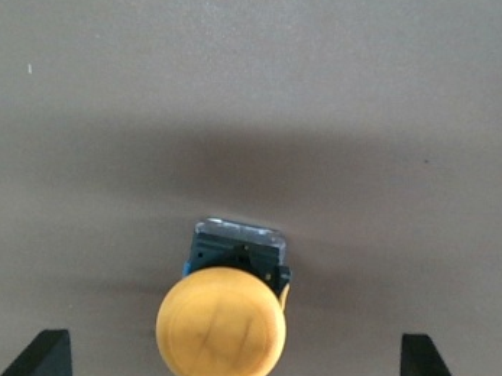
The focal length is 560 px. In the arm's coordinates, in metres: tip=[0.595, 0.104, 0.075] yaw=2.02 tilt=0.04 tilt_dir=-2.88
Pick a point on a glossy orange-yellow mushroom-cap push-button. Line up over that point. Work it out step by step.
Glossy orange-yellow mushroom-cap push-button: pixel (223, 331)
Spot straight below the gripper: (241, 347)
Offset right in the picture ≈ -0.005 m
Offset up in the picture ≈ 0.005 m
Picture right, in the arm's axes = (cos(yaw), sin(yaw)) = (cos(2.02), sin(2.02)) = (-0.434, 0.901)
Picture up, in the arm's axes = (-sin(yaw), cos(yaw)) = (-0.901, -0.434)
Move = offset right * picture right + offset up * picture up = -0.005 * (-0.434, 0.901) + 0.005 * (-0.901, -0.434) = (-0.002, -0.007) m
New position = tip + move = (0.595, 0.104) + (-0.002, -0.007) = (0.593, 0.097) m
Distance to move = sqrt((-0.002)^2 + (-0.007)^2) = 0.007 m
Lined up before the move (within 0.02 m)? 0.007 < 0.02, so yes
